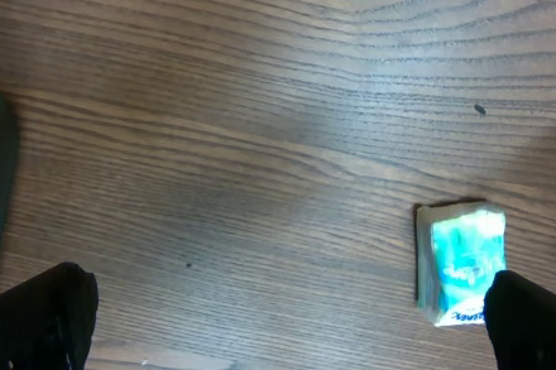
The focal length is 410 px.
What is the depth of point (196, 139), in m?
0.265
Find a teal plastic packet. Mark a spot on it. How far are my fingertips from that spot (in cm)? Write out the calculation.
Where the fingertips would meet: at (284, 289), depth ≈ 9.5 cm
Teal plastic packet: at (459, 229), depth ≈ 24.9 cm
Forward = object depth − fingertip depth = 24.9 − 9.5 = 15.4 cm
Right of the fingertips ≈ 10.5 cm
Down from the fingertips ≈ 1.8 cm
Straight-line distance = √(forward² + right² + down²) = √(15.4² + 10.5² + 1.8²) = 18.7 cm
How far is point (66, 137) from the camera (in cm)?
26.2
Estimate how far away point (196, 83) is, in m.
0.260
